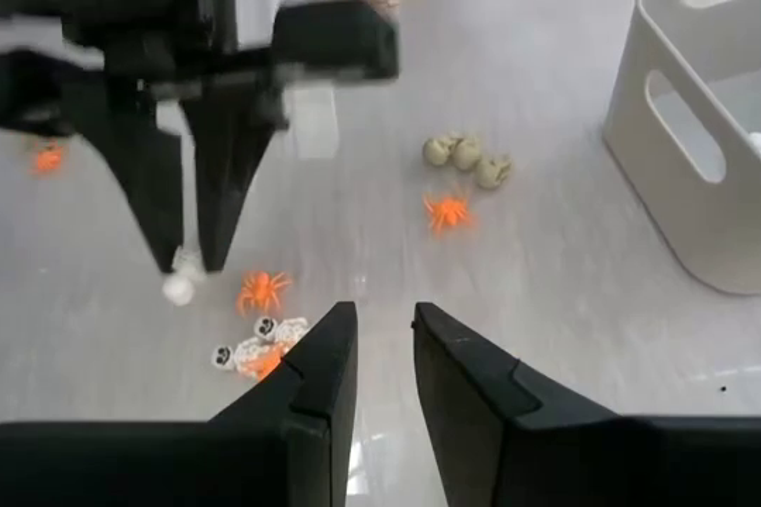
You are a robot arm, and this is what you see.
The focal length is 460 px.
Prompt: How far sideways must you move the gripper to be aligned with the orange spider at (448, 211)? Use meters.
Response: right 0.043 meters

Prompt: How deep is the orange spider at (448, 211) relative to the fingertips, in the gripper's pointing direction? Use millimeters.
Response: 151 millimeters

